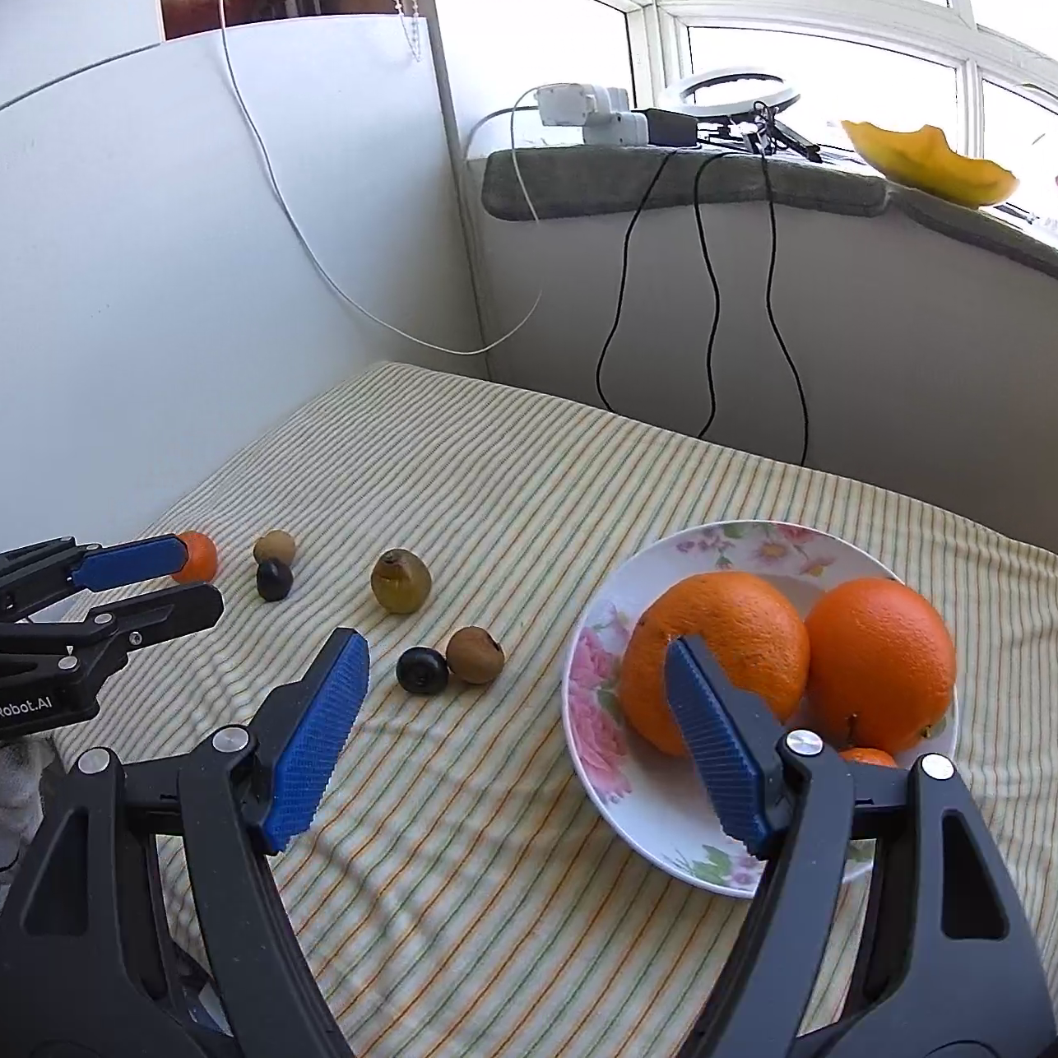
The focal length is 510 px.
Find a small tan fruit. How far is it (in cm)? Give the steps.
Pixel: (475, 655)
Edge pixels: (453, 635), (495, 677)
Apparent size = √((495 − 453)² + (677 − 635)²) = 59 px
True size ≈ 2.8 cm
Distance = focal length × true size / apparent size = 510 × 2.8 / 59 = 24.2 cm
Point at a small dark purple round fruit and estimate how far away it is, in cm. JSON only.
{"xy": [419, 670], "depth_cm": 22.0}
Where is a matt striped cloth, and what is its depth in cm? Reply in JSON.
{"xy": [466, 907], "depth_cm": 14.9}
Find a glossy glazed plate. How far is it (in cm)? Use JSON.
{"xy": [653, 800], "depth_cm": 16.0}
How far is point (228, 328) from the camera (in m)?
0.376
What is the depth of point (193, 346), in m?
0.354
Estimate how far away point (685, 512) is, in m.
0.295
